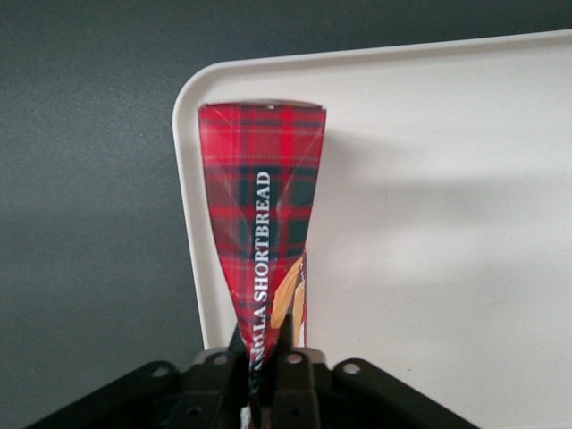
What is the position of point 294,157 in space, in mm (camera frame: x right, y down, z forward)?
(2, -19, 108)

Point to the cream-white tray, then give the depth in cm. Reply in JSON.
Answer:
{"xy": [447, 224], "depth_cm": 21.7}

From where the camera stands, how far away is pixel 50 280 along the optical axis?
22.7cm

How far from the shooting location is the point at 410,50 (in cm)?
19.7

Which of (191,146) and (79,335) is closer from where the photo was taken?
(191,146)

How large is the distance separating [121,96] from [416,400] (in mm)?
215

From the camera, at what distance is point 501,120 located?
0.206 metres

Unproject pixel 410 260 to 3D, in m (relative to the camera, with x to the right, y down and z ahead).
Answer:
(0.078, 0.026, 0.221)

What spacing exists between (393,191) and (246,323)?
0.135m

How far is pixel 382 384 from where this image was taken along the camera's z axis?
4.00 inches

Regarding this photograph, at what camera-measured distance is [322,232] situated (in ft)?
0.714

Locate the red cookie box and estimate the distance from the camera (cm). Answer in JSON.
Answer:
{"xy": [264, 206], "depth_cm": 10.8}

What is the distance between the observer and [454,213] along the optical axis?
21.5 cm

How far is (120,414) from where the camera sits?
0.305 ft

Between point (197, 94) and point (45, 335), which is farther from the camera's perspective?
point (45, 335)

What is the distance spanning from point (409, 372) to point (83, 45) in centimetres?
29.1

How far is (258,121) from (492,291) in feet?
0.657

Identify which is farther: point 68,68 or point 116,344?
point 116,344

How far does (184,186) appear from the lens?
0.211 metres
